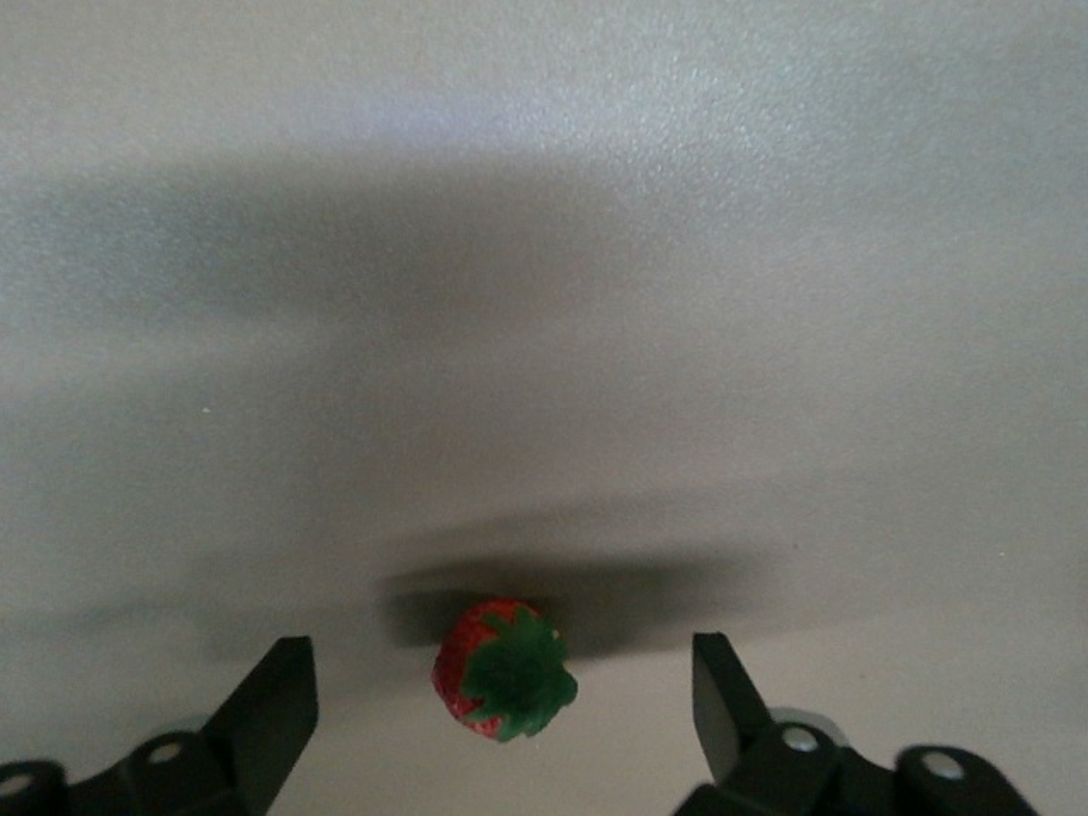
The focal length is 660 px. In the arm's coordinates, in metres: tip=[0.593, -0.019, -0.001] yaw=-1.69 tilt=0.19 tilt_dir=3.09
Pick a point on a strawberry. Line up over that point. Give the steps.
Strawberry: pixel (500, 679)
Going straight down, the gripper lands at: (505, 650)
Error right in the picture ≈ 0.000 m
Error up in the picture ≈ 0.004 m
Picture right, in the arm's axes = (cos(yaw), sin(yaw)) = (cos(-1.69), sin(-1.69)) = (-0.119, -0.993)
Picture up, in the arm's axes = (-sin(yaw), cos(yaw)) = (0.993, -0.119)
Move = error right * picture right + error up * picture up = 0.000 * (-0.119, -0.993) + 0.004 * (0.993, -0.119) = (0.004, 0.000) m
Target = tip + move = (0.593, -0.019) + (0.004, 0.000) = (0.597, -0.019) m
Length of the move = sqrt(0.004^2 + 0.000^2) = 0.004 m
Already lined up (within 0.02 m)? 0.004 < 0.02, so yes
